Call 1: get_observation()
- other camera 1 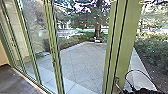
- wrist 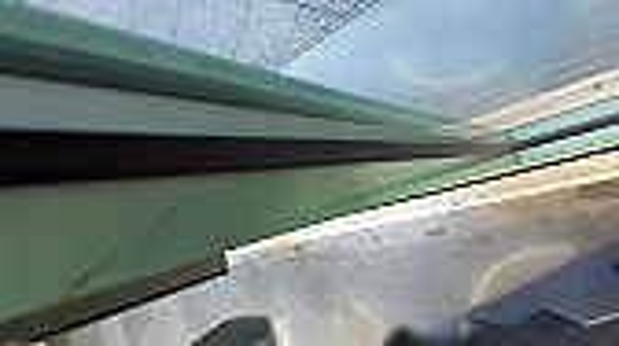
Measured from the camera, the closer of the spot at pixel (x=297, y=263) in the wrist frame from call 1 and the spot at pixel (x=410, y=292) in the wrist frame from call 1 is the spot at pixel (x=410, y=292) in the wrist frame from call 1.
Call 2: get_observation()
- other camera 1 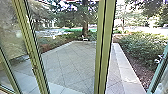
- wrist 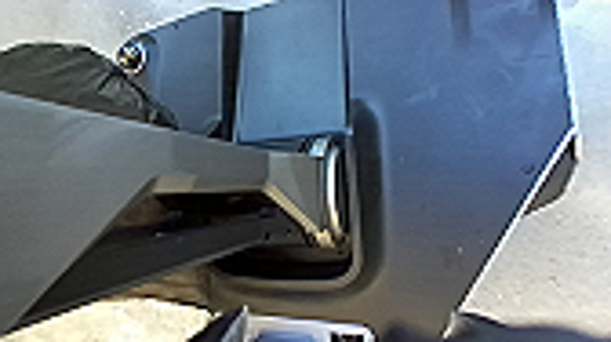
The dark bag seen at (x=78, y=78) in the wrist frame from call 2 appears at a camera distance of 32.0 centimeters.
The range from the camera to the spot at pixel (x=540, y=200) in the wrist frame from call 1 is 79.8 centimeters.
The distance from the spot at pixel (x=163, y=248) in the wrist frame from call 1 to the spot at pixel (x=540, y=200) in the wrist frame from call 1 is 89.3 centimeters.
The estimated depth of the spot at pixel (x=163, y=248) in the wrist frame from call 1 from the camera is 16.3 centimeters.
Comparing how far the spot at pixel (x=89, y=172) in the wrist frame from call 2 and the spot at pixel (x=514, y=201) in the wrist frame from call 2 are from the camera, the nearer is the spot at pixel (x=89, y=172) in the wrist frame from call 2.
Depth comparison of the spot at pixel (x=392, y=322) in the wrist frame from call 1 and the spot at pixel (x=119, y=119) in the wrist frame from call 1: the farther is the spot at pixel (x=392, y=322) in the wrist frame from call 1.
